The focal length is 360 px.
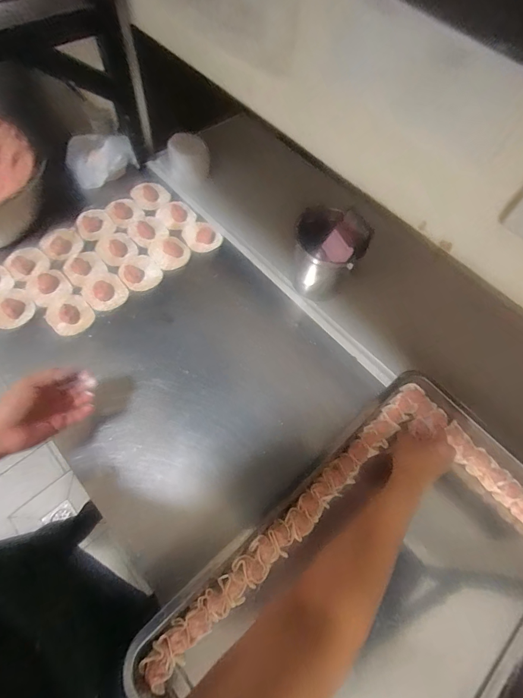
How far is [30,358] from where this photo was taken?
2.022ft

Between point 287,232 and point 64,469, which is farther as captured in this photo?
point 64,469

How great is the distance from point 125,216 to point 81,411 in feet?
1.510

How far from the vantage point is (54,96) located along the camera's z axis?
0.890 metres

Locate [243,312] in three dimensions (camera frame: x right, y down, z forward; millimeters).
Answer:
(-34, -70, 692)

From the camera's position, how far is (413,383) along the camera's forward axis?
0.610m

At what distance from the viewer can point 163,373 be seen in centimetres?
63.0

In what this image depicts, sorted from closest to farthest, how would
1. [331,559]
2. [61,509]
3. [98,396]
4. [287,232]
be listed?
1. [331,559]
2. [98,396]
3. [287,232]
4. [61,509]

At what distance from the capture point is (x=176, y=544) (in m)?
0.513

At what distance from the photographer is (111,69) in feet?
2.273

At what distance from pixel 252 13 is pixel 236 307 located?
16.55 inches

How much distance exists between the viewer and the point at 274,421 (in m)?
0.606

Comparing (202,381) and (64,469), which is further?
(64,469)

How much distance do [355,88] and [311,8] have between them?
0.092 meters

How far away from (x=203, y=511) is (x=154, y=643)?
0.160 metres

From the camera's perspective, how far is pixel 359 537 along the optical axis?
1.308ft

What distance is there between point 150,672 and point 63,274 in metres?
0.651

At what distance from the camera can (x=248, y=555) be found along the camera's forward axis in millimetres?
484

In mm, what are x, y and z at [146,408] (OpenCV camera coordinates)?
(-192, 100, 601)

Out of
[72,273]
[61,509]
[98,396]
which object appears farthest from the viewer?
[61,509]

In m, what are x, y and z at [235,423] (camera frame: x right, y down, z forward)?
(-0.043, 0.124, 0.604)

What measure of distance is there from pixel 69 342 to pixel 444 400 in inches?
25.76
